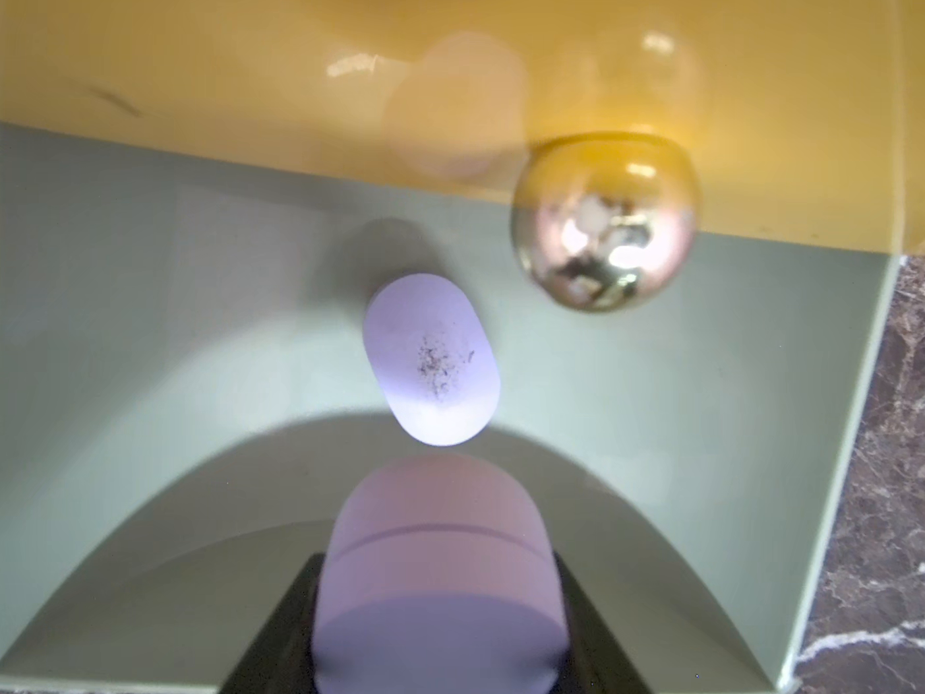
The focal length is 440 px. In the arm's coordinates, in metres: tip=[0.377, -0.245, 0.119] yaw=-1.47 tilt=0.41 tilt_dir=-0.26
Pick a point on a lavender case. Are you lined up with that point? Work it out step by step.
Lavender case: at (436, 580)
Where the gripper would land: (434, 574)
Gap right in the image ≈ -0.004 m
Gap up in the image ≈ 0.017 m
Image right, in the arm's axes = (cos(yaw), sin(yaw)) = (cos(-1.47), sin(-1.47)) = (0.101, -0.995)
Image up, in the arm's axes = (-sin(yaw), cos(yaw)) = (0.995, 0.101)
Move = gap right × image right + gap up × image up = -0.004 × (0.101, -0.995) + 0.017 × (0.995, 0.101) = (0.017, 0.006) m
Goal = tip + move = (0.377, -0.245) + (0.017, 0.006) = (0.394, -0.239) m
Distance to move = √(0.017² + 0.006²) = 0.018 m
Lined up (within 0.02 m)? 0.018 < 0.02, so yes
